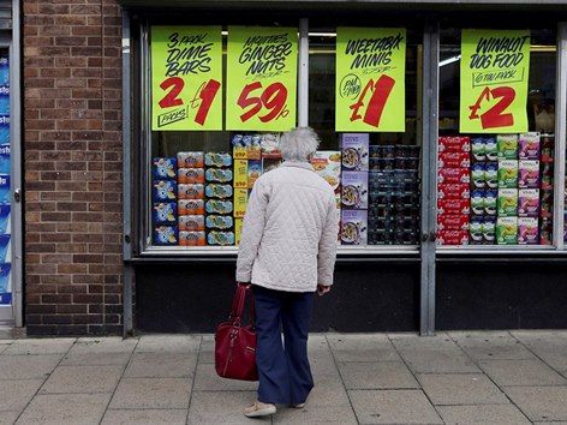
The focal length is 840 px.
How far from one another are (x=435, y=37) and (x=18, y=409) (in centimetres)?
435

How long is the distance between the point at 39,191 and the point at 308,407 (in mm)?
3021

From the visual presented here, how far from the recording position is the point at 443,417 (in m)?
5.15

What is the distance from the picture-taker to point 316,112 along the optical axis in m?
7.16

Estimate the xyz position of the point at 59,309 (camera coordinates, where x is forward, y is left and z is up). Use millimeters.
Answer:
(6975, 1865, -805)

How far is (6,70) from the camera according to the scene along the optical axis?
7.07 meters

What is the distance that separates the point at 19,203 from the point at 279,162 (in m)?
2.21

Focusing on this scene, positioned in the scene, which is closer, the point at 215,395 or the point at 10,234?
the point at 215,395

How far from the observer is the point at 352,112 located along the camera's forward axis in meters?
7.10

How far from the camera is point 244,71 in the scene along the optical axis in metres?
7.06

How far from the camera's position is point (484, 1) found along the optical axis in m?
6.55

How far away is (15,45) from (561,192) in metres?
4.80

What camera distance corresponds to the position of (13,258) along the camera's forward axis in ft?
23.2

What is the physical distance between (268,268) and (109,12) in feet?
9.87

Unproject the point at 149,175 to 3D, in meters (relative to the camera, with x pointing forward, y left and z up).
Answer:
(7.13, 1.14, 0.31)

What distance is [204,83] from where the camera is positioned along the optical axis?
7.05 metres

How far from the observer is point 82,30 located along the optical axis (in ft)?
22.4

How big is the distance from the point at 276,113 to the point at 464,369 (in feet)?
8.54

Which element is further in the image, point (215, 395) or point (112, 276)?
point (112, 276)

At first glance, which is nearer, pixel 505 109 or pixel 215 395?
pixel 215 395

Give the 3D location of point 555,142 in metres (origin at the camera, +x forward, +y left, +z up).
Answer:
(7.26, -2.37, 0.61)
